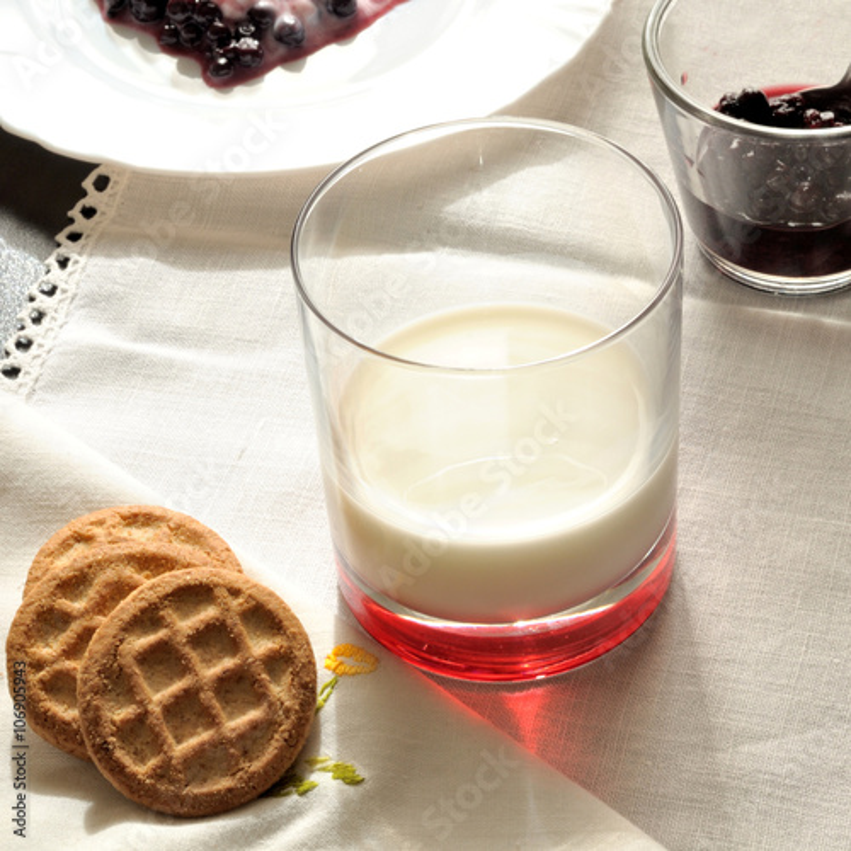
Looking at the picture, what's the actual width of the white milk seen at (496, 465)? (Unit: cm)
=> 7.5cm.
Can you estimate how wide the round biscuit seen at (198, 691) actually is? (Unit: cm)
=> 5.5cm.
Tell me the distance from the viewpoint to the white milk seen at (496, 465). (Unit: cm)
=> 42.5cm.
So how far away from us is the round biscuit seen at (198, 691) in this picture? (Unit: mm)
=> 430mm.
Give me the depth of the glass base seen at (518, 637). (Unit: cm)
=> 44.5cm.
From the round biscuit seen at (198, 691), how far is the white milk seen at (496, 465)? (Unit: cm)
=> 8.2cm.
